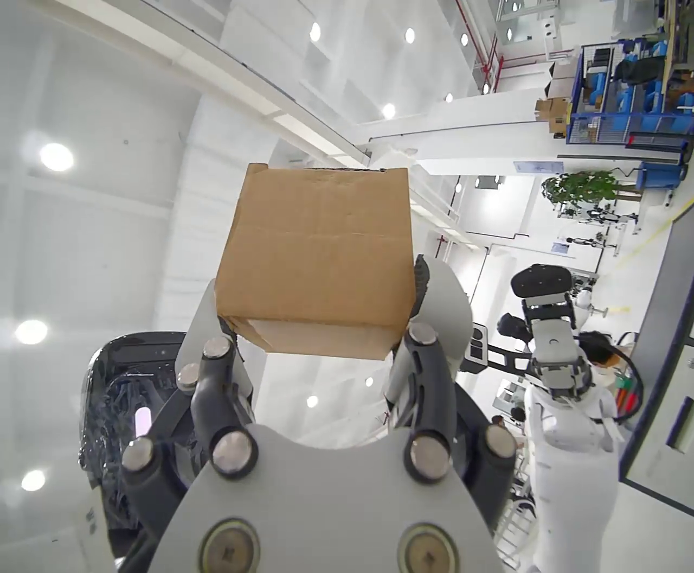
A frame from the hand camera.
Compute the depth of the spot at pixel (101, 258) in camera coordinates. Approximately 314.4 centimetres.
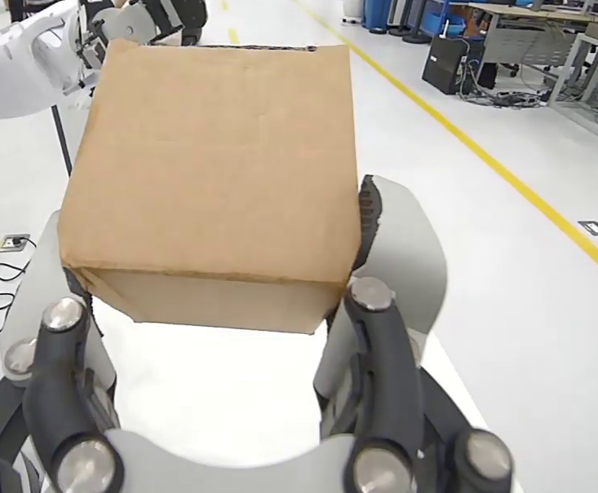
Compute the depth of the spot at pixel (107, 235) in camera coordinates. Approximately 9.3 centimetres.
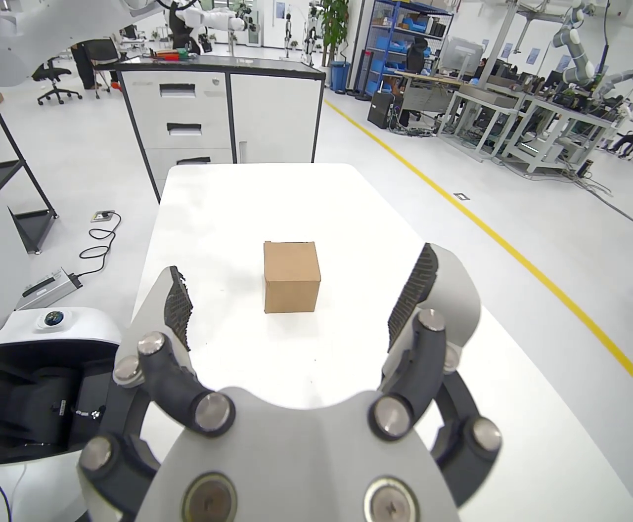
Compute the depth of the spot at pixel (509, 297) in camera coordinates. Approximately 133.8 centimetres.
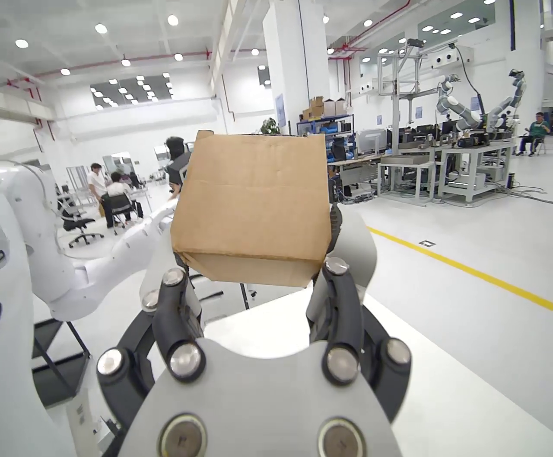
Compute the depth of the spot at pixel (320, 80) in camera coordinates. Approximately 472.8 centimetres.
